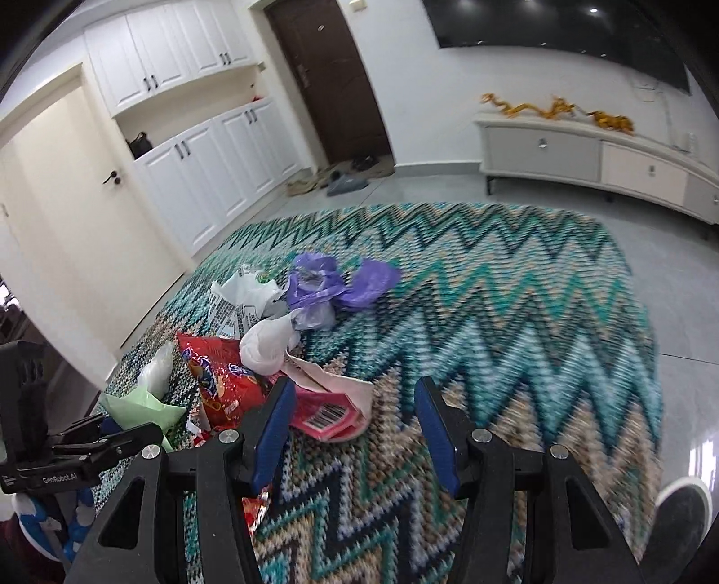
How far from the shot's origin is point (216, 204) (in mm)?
1789

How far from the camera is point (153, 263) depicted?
1.578 m

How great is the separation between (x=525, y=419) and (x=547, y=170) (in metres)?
1.387

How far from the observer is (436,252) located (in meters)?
0.247

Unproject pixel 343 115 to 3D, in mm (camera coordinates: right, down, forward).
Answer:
(-104, -1778, 2034)

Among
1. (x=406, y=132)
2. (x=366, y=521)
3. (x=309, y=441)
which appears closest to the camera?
(x=366, y=521)

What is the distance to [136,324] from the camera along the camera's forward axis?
1530mm

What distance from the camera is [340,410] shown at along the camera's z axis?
0.143 m

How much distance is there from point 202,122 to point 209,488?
2314mm

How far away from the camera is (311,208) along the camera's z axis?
1776mm

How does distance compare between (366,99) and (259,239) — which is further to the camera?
(366,99)

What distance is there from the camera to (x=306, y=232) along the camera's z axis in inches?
14.38

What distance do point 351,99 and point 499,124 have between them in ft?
5.045

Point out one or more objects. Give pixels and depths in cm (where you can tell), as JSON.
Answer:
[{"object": "pink wrapper", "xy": [333, 409], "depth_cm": 14.3}, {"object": "wadded white bag", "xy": [270, 346], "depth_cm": 15.2}, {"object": "purple bag", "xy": [333, 283], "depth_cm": 21.4}, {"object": "white bin", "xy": [688, 512]}, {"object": "low cabinet", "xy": [584, 157]}]

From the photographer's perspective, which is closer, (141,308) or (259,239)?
(259,239)

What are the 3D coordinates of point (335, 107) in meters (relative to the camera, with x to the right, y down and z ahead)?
(-0.178, -1.857, 1.995)

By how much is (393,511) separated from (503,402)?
8.6cm

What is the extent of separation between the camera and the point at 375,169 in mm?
1942
